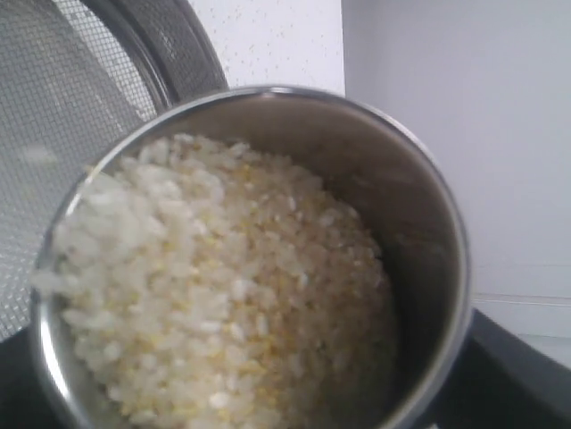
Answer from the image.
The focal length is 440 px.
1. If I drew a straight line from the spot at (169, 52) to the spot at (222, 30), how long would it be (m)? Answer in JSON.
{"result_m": 0.112}
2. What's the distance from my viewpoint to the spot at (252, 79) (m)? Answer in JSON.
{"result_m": 0.356}
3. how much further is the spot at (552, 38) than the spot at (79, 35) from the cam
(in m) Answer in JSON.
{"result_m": 0.592}
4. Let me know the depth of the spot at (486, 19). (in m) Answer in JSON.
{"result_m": 0.874}
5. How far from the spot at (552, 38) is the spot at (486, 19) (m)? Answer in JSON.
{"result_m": 0.127}
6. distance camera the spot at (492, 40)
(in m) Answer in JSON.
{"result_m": 0.865}
